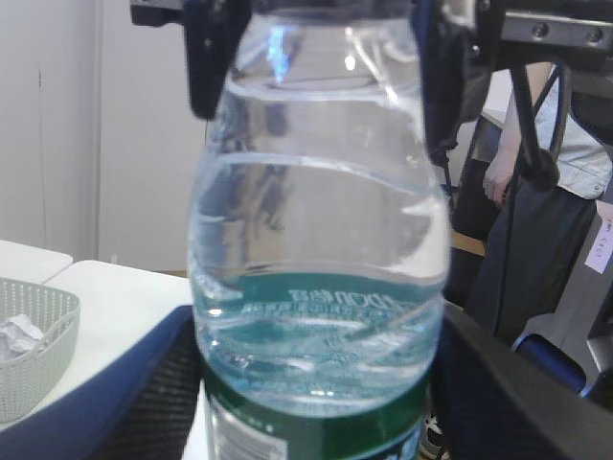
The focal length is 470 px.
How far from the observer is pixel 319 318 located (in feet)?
0.30

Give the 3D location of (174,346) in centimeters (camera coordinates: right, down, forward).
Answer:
(-2.7, 2.7, 9.8)

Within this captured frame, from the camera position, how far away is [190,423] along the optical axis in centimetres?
10.9

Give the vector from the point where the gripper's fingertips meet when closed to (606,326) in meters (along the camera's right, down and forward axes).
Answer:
(0.280, 0.074, 0.327)

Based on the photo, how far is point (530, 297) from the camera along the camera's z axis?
1134 millimetres

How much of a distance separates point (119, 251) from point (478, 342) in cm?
199.3

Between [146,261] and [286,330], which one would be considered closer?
[286,330]

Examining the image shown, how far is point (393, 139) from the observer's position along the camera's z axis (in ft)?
0.30

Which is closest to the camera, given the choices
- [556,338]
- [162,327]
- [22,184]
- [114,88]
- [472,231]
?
[162,327]

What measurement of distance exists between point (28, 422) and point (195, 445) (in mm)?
512

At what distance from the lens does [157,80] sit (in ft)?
5.57

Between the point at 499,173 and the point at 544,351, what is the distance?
77.8 cm

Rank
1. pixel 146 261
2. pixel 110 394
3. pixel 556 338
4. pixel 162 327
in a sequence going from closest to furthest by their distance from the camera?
pixel 110 394 → pixel 162 327 → pixel 556 338 → pixel 146 261

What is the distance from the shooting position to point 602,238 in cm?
41.3

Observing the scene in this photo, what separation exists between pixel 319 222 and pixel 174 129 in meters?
1.80

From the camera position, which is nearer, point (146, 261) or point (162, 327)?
point (162, 327)

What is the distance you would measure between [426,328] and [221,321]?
1.65 inches

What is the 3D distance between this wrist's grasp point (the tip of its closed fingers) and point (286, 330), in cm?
3.0

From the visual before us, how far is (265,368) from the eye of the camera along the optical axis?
0.09 meters

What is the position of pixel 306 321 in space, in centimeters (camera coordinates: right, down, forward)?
(0.0, 2.1, 9.2)

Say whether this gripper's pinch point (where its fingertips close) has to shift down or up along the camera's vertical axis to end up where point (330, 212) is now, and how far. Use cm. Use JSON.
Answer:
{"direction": "up", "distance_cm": 3.2}

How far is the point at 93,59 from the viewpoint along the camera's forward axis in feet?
5.13

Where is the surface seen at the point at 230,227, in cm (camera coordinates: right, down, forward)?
(-1.5, 0.3, 9.4)

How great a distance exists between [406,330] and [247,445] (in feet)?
0.13

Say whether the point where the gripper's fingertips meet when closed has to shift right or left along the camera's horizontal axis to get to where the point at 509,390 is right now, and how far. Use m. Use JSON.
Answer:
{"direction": "right", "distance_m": 0.031}

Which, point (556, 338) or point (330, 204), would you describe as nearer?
point (330, 204)

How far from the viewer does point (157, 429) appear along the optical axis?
0.09 m
